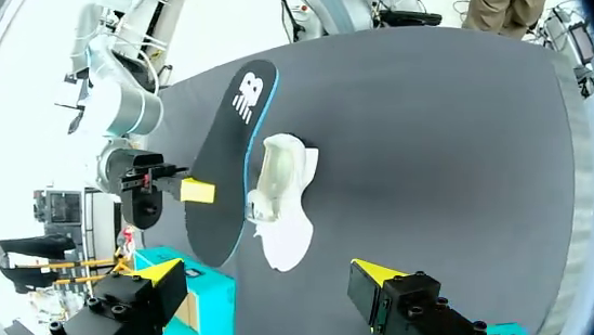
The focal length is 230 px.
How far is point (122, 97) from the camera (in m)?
0.342
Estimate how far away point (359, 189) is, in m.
0.435
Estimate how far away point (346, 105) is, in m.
0.460
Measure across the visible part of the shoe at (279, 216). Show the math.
True size ≈ 28.4 cm
Opposite edges: (276, 269), (285, 133)
Apparent size = √((285 - 276)² + (269 - 133)²) = 136 px
